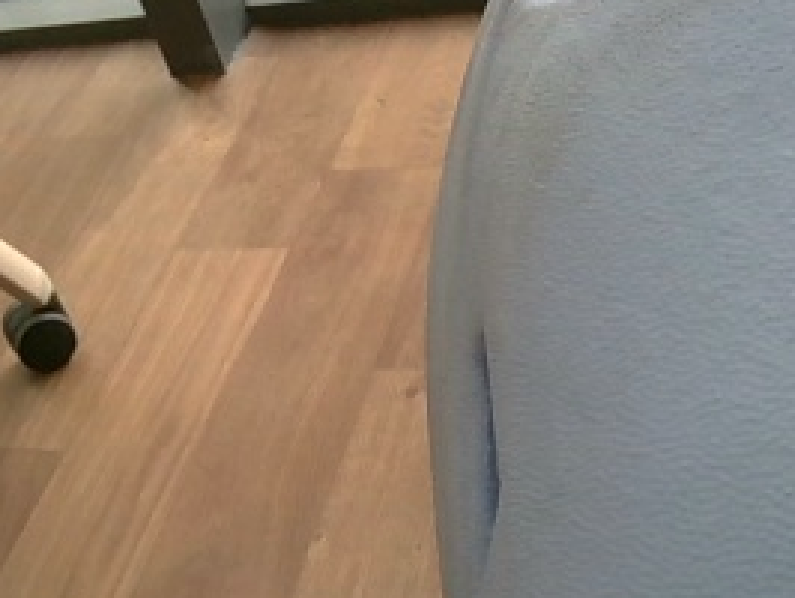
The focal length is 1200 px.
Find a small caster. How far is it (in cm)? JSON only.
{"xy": [40, 333], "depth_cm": 93.9}
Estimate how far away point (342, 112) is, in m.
1.11
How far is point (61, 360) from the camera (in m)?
0.96
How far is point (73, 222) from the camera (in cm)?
110.3
